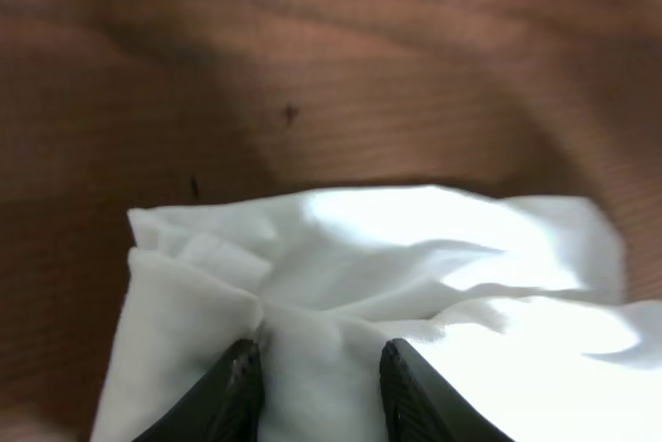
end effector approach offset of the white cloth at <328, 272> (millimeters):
33
